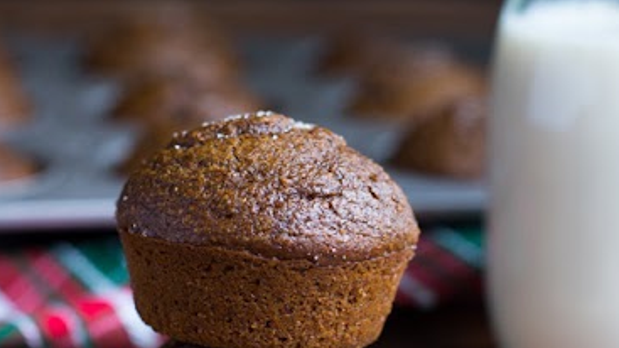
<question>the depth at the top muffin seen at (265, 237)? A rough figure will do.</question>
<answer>0.56 meters.</answer>
